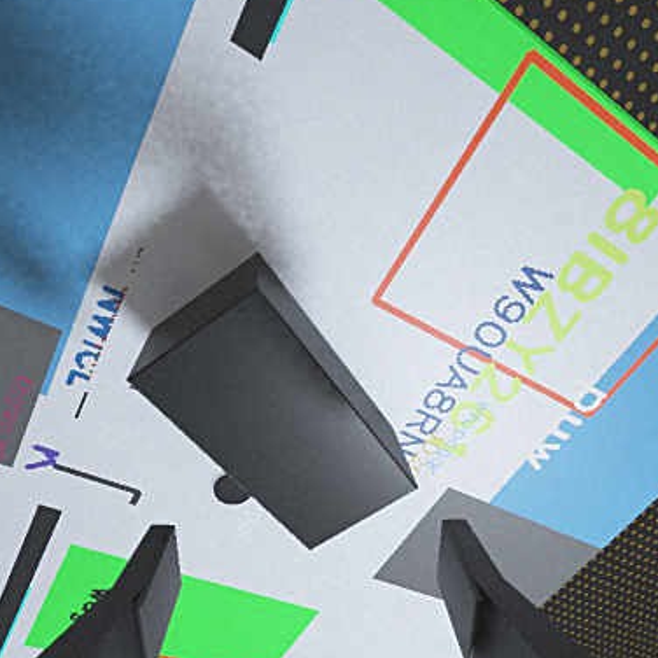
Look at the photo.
The hand-frame displacement from the fingertips to the box at (273, 405) is 0.012 m left, 0.028 m up and 0.039 m forward.
I need to move sideways to line up with the coin at (230, 490), and the move is 0.038 m left.
The left/right displacement of point (415, 263) relative to the tool tip is 0.043 m right.
Only counting the approach direction, the coin at (230, 490) is forward of the fingertip plane by 0.088 m.
